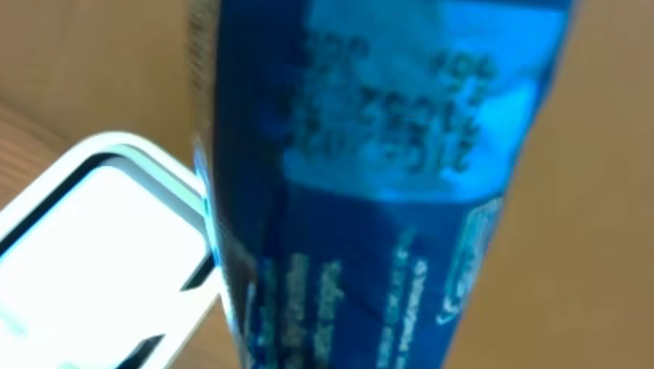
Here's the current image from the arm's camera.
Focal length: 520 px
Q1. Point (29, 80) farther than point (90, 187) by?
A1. 92 millimetres.

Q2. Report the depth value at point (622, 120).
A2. 245 millimetres.

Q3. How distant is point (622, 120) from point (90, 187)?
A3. 244 millimetres.

